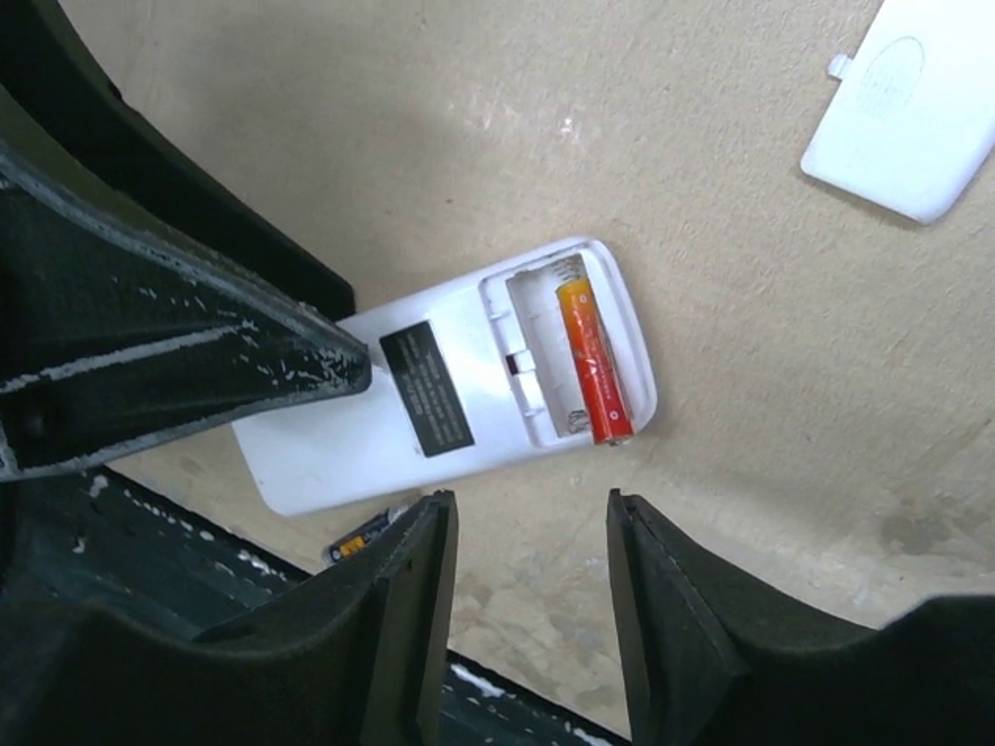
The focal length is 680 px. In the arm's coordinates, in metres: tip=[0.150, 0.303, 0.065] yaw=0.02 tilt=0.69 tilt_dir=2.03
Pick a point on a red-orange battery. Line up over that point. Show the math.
Red-orange battery: at (595, 368)
Spot straight below the gripper: (579, 457)
Offset right in the image ≈ 0.005 m
Offset up in the image ≈ 0.025 m
Image right, in the arm's axes = (cos(yaw), sin(yaw)) = (cos(0.02), sin(0.02)) = (1.000, 0.020)
Image up, in the arm's axes = (-sin(yaw), cos(yaw)) = (-0.020, 1.000)
Move = offset right * image right + offset up * image up = 0.005 * (1.000, 0.020) + 0.025 * (-0.020, 1.000) = (0.005, 0.025) m
Target = tip + move = (0.150, 0.303) + (0.005, 0.025) = (0.155, 0.328) m
Length of the move = sqrt(0.005^2 + 0.025^2) = 0.025 m
Lined up already (within 0.02 m)? 0.025 >= 0.02, so no
